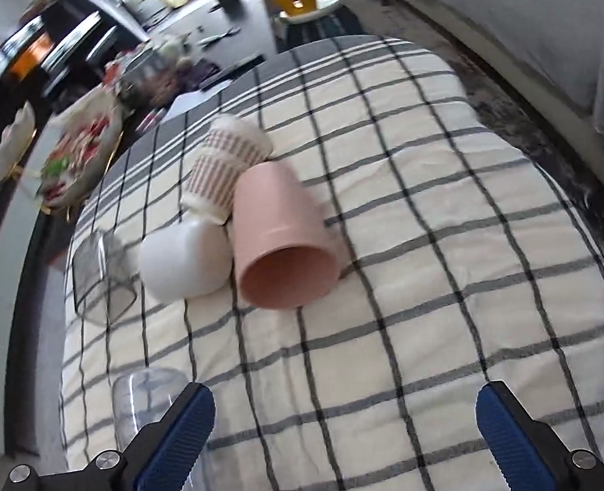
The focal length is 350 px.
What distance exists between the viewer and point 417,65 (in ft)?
1.181

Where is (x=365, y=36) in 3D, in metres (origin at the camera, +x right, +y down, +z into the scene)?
(0.078, -0.296, 0.429)

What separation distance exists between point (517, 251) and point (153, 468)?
250 mm

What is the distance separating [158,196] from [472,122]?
0.368m

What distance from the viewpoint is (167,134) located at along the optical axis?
493mm

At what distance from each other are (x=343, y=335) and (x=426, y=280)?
7.1cm

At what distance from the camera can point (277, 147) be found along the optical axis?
37.2 centimetres

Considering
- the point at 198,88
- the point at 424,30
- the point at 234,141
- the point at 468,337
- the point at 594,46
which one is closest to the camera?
the point at 468,337

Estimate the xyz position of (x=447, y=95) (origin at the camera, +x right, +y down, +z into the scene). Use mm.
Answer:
(143, -159, 320)

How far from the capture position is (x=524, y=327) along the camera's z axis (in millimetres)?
194

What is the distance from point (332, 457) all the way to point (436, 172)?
236mm

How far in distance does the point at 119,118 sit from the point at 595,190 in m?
1.081

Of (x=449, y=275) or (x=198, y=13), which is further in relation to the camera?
(x=198, y=13)

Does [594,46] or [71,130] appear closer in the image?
[594,46]

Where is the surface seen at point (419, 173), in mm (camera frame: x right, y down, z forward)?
(98, -63, 285)

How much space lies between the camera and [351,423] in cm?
21.0

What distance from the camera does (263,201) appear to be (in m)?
0.251

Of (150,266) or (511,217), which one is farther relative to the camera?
(150,266)

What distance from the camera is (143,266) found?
0.276 metres

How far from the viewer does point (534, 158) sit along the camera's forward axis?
744 millimetres

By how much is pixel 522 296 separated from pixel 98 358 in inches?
16.31

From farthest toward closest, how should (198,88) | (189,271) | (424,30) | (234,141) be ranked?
(424,30) → (198,88) → (234,141) → (189,271)

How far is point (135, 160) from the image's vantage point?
0.501 metres
